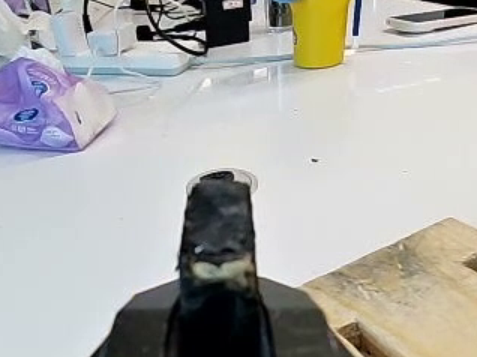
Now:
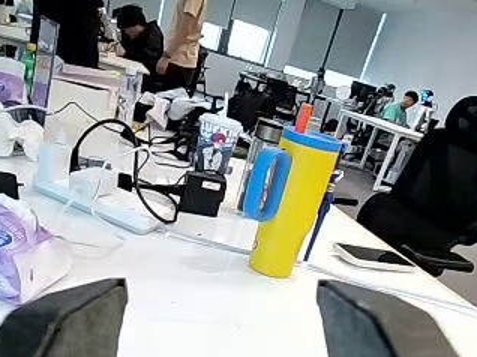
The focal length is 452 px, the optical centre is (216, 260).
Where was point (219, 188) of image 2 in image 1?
[243, 5]
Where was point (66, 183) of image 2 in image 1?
[88, 52]
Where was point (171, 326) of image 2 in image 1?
[227, 128]
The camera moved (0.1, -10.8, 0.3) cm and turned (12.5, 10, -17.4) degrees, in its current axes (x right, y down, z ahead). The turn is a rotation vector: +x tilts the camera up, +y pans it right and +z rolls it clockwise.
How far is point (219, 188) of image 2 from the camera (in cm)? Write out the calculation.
In image 1: (243, 5)
Lens distortion: small
With the camera's turn undone = (243, 5) rotated by (-12.5, -10, 17.4) degrees = (220, 129)
Disparity in y = 129 - 188 = -59 px
Pixels from centre = 129 - 260 = -131 px
Depth = (focal length * move down - pixels from centre * move ahead) / disparity = (452 * (-10.8) - (-131) * 0.3) / (-59) = (-4881.6 - (-39.3)) / (-59) = -4842.3 / (-59) = 82.1 cm
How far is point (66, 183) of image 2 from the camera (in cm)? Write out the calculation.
In image 1: (88, 52)
Lens distortion: small
With the camera's turn undone = (88, 52) rotated by (-12.5, -10, 17.4) degrees = (67, 115)
Disparity in y = 115 - 183 = -68 px
Pixels from centre = 115 - 260 = -145 px
Depth = (focal length * move down - pixels from centre * move ahead) / disparity = (452 * (-10.8) - (-145) * 0.3) / (-68) = (-4881.6 - (-43.5)) / (-68) = -4838.1 / (-68) = 71.1 cm
